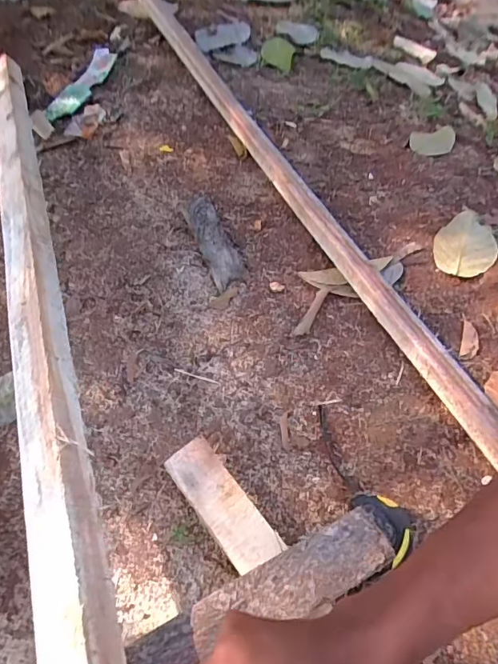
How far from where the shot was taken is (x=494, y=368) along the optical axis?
2.139 feet

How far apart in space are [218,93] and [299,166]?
29.9 cm

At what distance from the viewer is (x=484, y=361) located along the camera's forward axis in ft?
2.139

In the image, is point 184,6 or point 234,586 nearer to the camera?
point 234,586

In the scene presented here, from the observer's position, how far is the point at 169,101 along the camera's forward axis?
1011mm

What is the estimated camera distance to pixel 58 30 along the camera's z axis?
1214 millimetres

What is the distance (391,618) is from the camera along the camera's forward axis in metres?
0.280

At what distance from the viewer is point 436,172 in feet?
3.055

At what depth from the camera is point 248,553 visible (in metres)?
0.476

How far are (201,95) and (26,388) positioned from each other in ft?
2.596

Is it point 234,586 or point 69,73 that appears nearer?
point 234,586

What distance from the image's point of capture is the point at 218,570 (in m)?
0.505

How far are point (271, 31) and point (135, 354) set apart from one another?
3.344 ft

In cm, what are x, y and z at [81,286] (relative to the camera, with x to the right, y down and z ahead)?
(-26.8, -7.2, 72.9)

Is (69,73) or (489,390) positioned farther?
(69,73)

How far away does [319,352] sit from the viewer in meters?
0.661

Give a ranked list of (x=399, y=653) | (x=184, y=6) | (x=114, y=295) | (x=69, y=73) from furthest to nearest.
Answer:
(x=184, y=6) → (x=69, y=73) → (x=114, y=295) → (x=399, y=653)

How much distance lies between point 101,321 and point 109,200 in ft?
0.894

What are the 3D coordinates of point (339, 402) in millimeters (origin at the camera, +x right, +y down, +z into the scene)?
(122, 95, 615)

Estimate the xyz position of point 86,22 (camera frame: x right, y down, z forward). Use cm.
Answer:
(-43.3, -82.9, 121.7)

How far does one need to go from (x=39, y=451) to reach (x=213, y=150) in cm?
68.4

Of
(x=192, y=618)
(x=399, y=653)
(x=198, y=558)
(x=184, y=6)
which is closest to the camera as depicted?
(x=399, y=653)

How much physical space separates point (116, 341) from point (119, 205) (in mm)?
298
